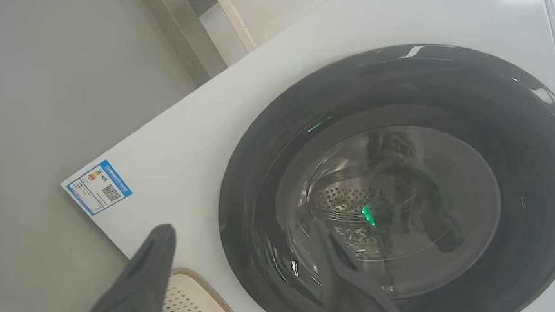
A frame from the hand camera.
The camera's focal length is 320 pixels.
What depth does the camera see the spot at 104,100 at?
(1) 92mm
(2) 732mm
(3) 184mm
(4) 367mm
(2) 732mm
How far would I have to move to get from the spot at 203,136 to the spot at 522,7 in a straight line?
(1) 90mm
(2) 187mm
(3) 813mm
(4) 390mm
(4) 390mm
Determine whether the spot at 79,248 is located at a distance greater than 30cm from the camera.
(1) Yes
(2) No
(1) Yes
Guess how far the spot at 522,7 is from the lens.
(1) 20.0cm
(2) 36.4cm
(2) 36.4cm
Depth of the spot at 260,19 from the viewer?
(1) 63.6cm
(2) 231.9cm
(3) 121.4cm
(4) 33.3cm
(3) 121.4cm
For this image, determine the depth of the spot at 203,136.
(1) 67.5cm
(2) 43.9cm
(2) 43.9cm
